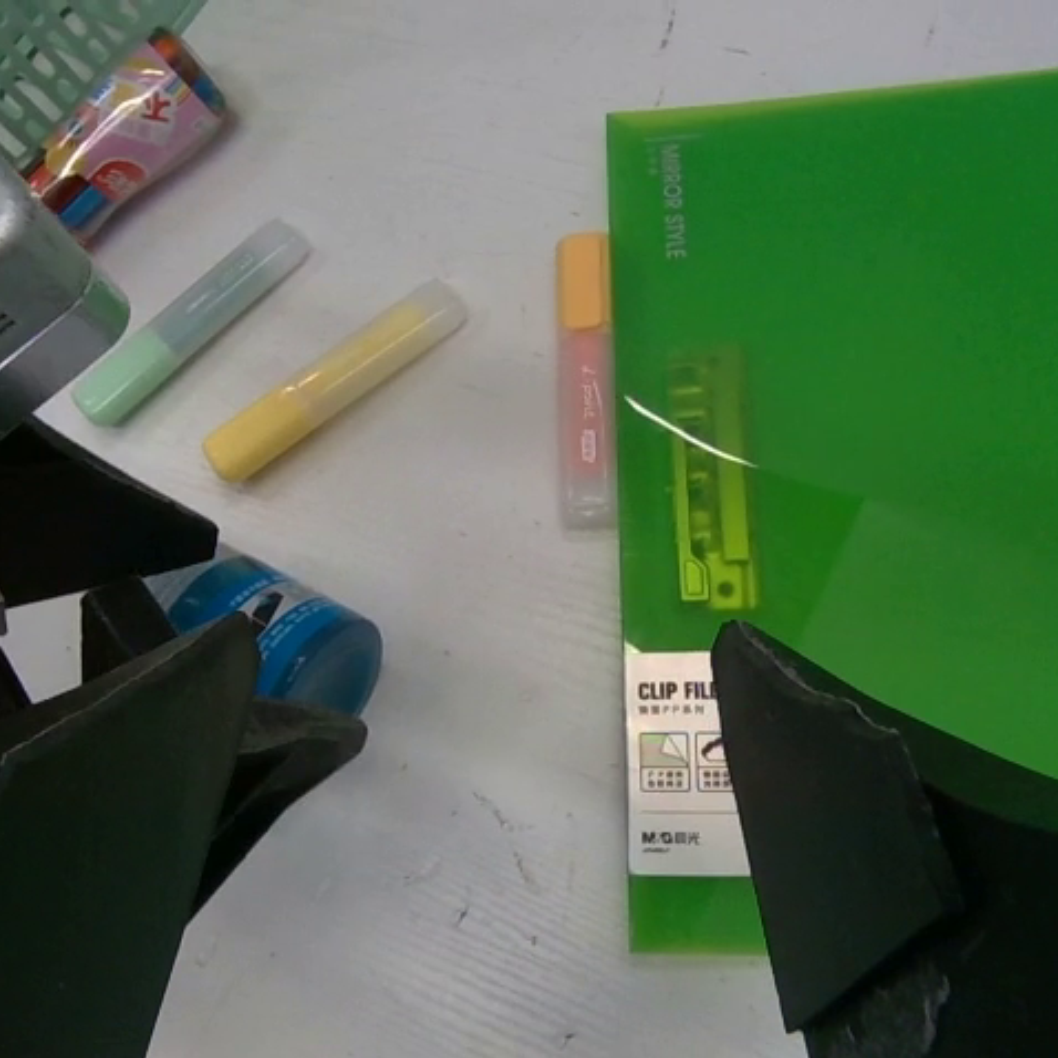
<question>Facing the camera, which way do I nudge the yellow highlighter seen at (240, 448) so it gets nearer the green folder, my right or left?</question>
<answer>Left.</answer>
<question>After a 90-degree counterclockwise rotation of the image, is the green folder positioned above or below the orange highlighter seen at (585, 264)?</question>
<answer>Above.</answer>
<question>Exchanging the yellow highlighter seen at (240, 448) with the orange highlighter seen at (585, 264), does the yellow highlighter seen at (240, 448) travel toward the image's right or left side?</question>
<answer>Right.</answer>
